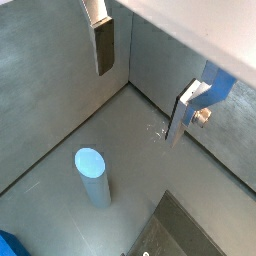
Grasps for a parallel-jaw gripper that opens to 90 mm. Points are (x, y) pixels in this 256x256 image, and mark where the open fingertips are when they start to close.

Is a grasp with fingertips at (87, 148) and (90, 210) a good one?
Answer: Yes

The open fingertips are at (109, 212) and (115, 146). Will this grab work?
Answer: No

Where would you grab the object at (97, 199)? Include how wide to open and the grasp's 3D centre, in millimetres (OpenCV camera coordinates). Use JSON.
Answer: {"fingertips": [[89, 211], [97, 146]], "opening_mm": 75, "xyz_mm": [-45, 50, 225]}

